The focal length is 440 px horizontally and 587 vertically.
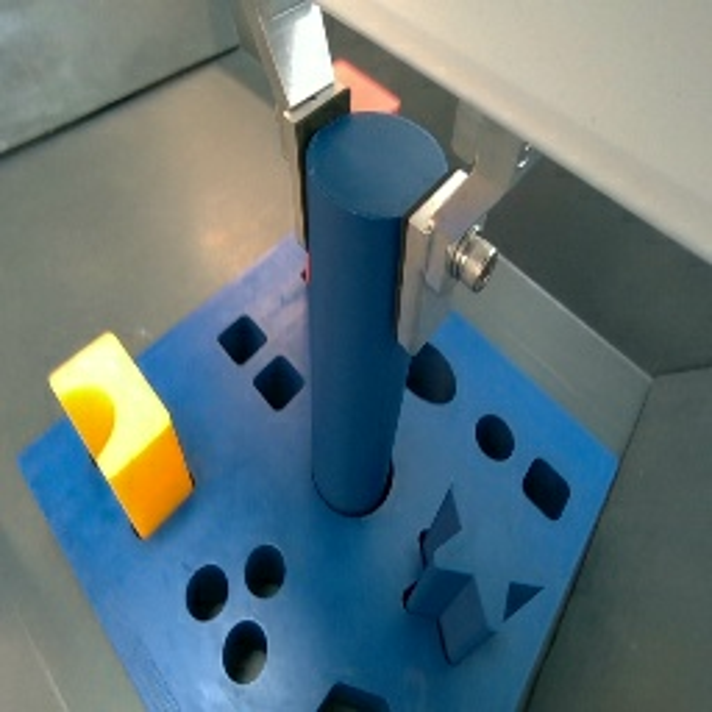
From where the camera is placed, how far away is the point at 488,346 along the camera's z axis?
27.5 centimetres

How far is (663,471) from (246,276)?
27.6 cm

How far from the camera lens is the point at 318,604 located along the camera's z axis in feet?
0.643

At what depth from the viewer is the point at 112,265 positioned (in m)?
0.347

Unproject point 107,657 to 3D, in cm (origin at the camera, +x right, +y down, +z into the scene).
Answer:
(-12.5, 11.7, 22.2)

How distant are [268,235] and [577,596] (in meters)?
0.301

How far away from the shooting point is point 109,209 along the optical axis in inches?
14.78

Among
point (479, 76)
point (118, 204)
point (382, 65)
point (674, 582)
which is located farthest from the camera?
point (382, 65)

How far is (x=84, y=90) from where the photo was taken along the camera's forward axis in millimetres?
431

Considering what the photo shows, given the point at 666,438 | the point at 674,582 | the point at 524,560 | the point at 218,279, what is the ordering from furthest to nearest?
the point at 218,279
the point at 666,438
the point at 674,582
the point at 524,560

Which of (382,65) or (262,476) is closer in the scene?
(262,476)

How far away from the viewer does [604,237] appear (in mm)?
337

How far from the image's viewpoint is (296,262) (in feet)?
0.967

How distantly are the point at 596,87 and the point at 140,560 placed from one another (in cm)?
21.4

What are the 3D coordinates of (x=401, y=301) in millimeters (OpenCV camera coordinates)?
(16, -12, 128)

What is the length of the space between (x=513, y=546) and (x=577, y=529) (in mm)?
83

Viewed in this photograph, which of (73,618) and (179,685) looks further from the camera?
(73,618)

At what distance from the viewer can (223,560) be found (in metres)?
0.201

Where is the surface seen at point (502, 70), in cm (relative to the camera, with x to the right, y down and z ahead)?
(2.6, -3.6, 7.2)

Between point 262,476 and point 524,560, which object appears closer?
point 524,560

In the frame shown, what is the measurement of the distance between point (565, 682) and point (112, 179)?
1.457ft

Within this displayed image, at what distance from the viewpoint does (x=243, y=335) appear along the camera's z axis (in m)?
0.278

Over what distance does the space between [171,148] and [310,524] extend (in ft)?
1.105
